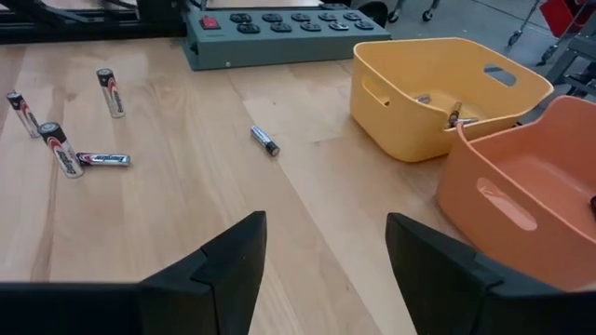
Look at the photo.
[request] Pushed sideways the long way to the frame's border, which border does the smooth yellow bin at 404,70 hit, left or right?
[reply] Left
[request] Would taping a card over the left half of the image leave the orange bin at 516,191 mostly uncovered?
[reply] Yes
